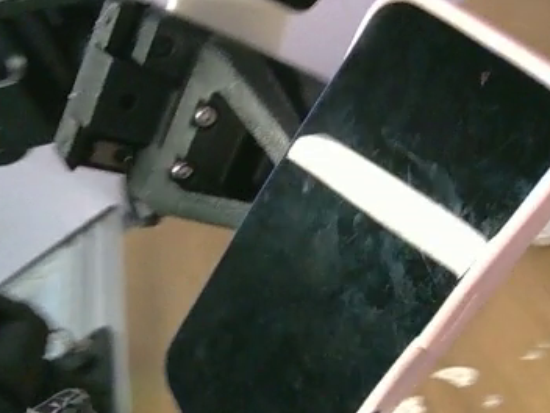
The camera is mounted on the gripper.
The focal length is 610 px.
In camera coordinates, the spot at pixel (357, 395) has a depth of 15 cm.
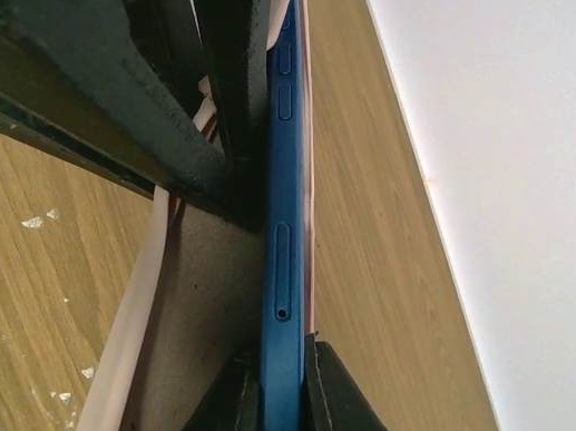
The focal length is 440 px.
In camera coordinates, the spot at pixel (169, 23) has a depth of 10 cm.
